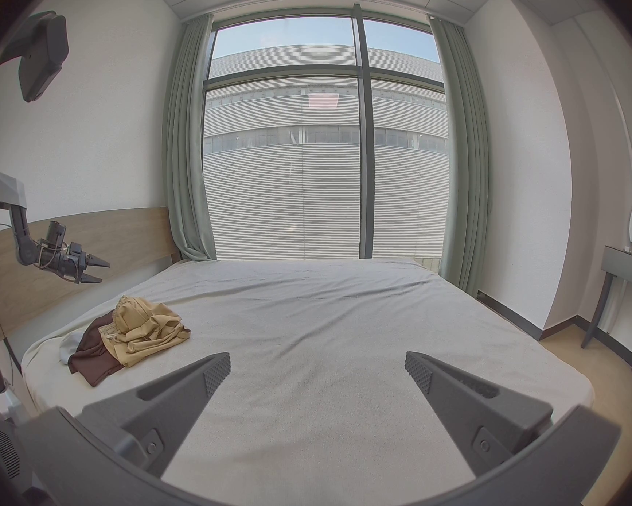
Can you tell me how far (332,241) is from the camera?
63.35 inches

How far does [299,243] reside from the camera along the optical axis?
1.607 m

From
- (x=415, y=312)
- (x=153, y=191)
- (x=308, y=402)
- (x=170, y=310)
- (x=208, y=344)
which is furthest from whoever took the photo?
(x=153, y=191)

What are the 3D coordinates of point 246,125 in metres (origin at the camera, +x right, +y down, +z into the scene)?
(-0.595, -1.090, 1.383)

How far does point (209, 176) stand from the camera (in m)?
1.446

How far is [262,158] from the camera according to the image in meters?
1.452

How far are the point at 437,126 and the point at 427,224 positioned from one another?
89.1 cm

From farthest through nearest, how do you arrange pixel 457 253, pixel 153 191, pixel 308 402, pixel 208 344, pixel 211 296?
pixel 457 253, pixel 153 191, pixel 211 296, pixel 208 344, pixel 308 402

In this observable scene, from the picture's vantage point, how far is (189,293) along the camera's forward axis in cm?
84.7

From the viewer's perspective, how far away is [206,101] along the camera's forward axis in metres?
1.305

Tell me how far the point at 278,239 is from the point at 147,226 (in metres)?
1.042

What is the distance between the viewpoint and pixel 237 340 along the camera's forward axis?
1.745ft

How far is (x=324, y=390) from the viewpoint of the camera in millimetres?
363

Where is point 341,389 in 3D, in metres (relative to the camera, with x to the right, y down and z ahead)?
(0.057, 0.306, 0.364)

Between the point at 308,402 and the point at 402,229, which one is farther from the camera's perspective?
the point at 402,229

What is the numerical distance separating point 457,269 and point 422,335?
1248mm

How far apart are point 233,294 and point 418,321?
0.807 meters

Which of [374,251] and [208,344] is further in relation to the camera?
[374,251]

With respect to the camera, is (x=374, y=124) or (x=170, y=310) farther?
(x=374, y=124)

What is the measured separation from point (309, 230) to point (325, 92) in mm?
1229

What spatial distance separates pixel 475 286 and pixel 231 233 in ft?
7.409

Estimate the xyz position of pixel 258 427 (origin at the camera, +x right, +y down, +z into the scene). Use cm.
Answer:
(-11.2, 33.5, 27.2)

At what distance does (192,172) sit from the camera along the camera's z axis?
1.267 meters
